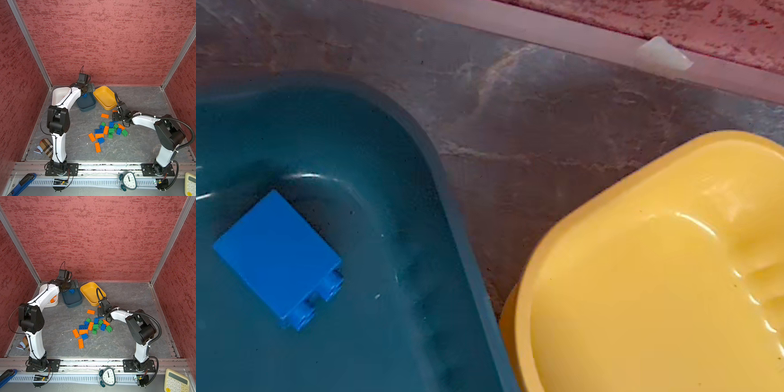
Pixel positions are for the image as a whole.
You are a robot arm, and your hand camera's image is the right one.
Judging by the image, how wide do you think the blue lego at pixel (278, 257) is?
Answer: The blue lego at pixel (278, 257): about 1.7 inches.
